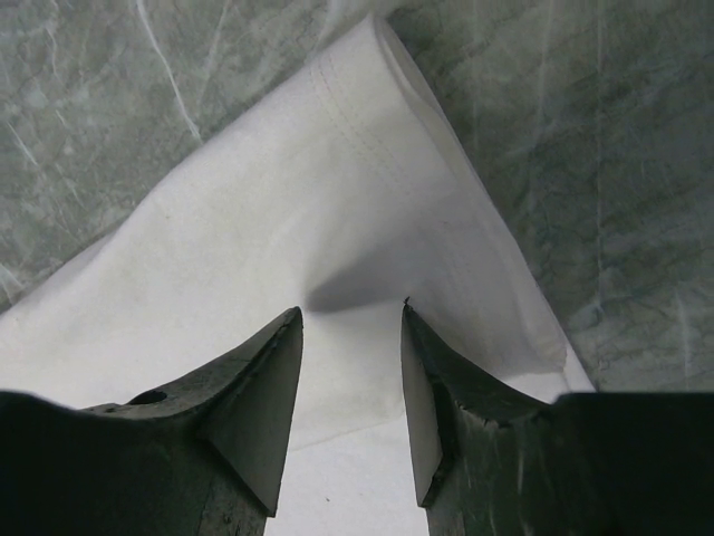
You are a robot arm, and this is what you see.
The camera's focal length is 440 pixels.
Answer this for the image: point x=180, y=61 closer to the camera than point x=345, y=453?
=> Yep.
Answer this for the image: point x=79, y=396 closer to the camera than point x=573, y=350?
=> Nope.
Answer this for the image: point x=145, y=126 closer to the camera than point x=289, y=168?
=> Nope.
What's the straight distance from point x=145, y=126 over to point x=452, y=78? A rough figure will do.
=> 103 millimetres.
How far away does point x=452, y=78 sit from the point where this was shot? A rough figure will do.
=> 117 millimetres.
